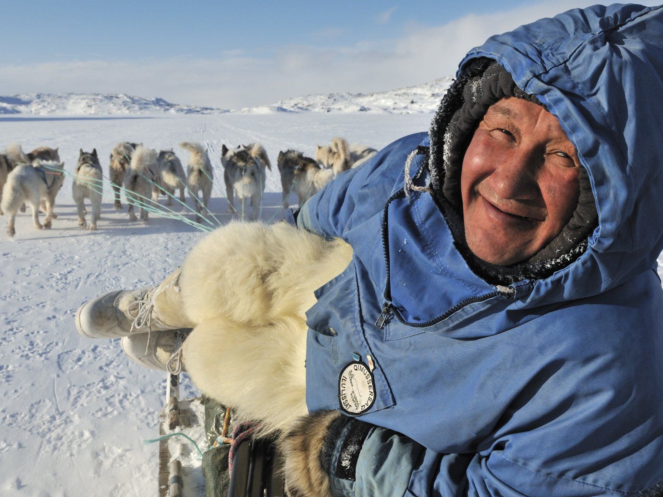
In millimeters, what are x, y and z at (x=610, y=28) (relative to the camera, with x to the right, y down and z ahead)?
(582, -463, 1114)

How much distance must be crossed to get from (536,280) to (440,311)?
268mm

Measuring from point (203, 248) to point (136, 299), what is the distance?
0.59 meters

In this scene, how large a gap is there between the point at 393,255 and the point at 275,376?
638mm

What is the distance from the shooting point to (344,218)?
6.72 feet

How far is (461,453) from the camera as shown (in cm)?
140

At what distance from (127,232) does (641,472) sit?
663cm

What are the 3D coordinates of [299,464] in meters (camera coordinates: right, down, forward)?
(-0.10, 0.65, 1.55)

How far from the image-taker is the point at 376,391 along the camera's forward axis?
1.51 meters

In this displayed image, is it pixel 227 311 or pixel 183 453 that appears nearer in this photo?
pixel 227 311

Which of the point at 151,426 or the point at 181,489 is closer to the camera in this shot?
the point at 181,489

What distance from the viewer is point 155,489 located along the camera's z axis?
2.32 m

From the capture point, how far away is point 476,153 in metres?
1.34

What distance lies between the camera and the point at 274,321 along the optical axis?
1917 millimetres

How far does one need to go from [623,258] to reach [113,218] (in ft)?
24.7

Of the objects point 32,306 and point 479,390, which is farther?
point 32,306

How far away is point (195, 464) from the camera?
241 centimetres

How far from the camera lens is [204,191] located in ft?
27.9

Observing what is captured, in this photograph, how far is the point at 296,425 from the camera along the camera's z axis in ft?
5.30

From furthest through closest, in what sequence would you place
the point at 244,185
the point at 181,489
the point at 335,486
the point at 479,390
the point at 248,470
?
the point at 244,185 → the point at 181,489 → the point at 248,470 → the point at 335,486 → the point at 479,390

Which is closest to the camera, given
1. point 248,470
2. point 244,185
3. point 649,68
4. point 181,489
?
point 649,68

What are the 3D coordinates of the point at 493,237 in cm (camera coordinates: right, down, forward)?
(40, -3, 130)

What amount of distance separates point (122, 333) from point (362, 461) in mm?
1519
